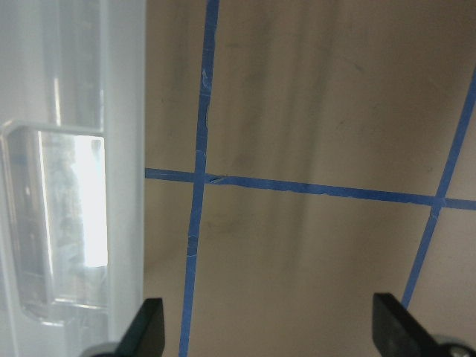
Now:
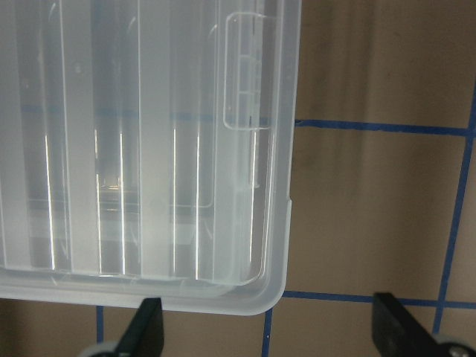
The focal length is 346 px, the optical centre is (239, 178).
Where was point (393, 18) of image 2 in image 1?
[357, 44]
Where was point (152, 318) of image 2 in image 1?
on the gripper
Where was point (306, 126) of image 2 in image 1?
[226, 184]
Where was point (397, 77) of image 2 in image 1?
[354, 127]
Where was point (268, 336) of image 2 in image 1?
out of view
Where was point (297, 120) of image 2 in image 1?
[213, 177]
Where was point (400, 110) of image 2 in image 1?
[354, 170]
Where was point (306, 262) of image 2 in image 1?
[224, 341]
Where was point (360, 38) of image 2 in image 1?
[308, 70]
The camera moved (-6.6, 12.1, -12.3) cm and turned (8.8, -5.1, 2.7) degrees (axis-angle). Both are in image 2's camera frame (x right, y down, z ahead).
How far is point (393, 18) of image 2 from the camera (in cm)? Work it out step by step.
Same point in image 1: (357, 44)
Lens distortion: small
Corrected for the turn = (357, 44) rotated by (-8.8, 5.1, -2.7) degrees = (381, 93)
Disparity in y = 93 - 18 = 75 px
Pixels from centre = 93 - 178 = -85 px
Depth = (focal length * move down - pixels from centre * move ahead) / disparity = (346 * 12.1 - (-85) * (-12.3)) / 75 = (4186.6 - 1045.5) / 75 = 3141.1 / 75 = 41.9 cm
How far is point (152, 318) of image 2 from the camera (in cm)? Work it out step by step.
Same point in image 1: it moves with the camera, so can't triangulate
Estimated depth: about 12.9 cm
